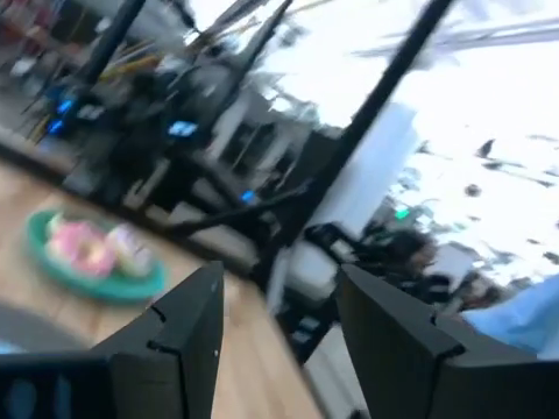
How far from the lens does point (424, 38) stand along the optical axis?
66.1 centimetres

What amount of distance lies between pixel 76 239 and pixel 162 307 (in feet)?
1.191

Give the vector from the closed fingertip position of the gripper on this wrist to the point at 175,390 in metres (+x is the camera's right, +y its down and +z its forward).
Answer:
(-0.018, 0.007, -0.054)

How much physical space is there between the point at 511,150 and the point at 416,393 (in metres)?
3.587

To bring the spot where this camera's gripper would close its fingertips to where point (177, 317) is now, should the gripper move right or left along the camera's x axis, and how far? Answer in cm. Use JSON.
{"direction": "left", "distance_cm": 2.1}

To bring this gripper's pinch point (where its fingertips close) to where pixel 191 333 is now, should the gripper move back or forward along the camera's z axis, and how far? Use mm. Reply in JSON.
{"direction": "back", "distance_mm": 46}

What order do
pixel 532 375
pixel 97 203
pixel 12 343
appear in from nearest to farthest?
pixel 532 375, pixel 12 343, pixel 97 203

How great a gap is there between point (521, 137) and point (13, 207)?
11.598 feet

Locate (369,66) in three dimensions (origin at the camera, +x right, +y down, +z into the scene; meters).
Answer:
(0.726, -1.159, 3.126)

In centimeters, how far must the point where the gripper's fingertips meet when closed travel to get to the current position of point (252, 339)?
36.2

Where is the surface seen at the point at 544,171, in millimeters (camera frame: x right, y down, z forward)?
(2032, -291, 3038)

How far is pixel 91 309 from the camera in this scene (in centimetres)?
31.7

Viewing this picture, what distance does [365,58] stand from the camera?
10.263ft

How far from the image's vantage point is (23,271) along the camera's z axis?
301 millimetres

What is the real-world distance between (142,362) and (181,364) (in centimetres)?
1.6

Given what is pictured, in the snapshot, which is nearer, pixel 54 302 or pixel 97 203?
pixel 54 302

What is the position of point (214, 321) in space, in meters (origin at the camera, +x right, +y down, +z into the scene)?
(-0.015, 0.026, 0.086)

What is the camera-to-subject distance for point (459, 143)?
10.620 ft

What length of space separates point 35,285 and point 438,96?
137.04 inches

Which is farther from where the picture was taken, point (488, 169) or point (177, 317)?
point (488, 169)

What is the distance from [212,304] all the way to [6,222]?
35.5cm

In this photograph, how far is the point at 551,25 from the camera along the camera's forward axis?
2805mm

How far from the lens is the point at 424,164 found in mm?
3296

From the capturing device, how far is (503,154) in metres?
3.139

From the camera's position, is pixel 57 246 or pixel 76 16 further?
pixel 76 16

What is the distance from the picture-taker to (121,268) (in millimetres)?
396

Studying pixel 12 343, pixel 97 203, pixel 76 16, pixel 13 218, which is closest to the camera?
pixel 12 343
